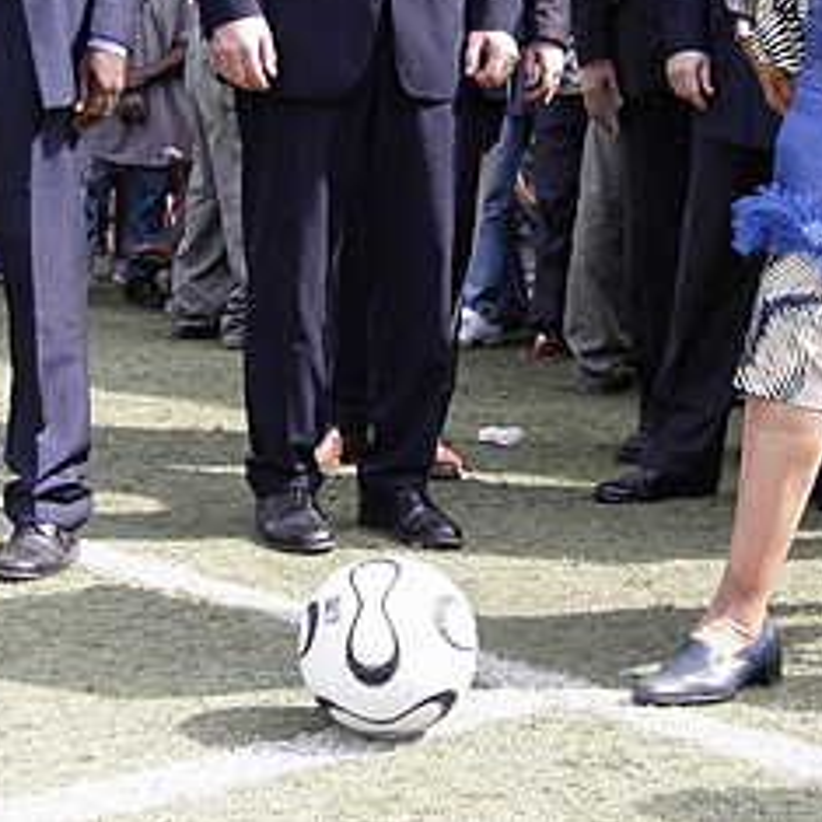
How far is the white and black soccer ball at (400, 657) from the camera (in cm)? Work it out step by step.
Edge pixels: (388, 553), (388, 740)
True size ~ 31.1 cm
Size in pixels = 740 - 553 = 187 px
Focal length ~ 2340 px
Depth = focal length * true size / size in pixels = 2340 * 31.1 / 187 = 389.2 cm
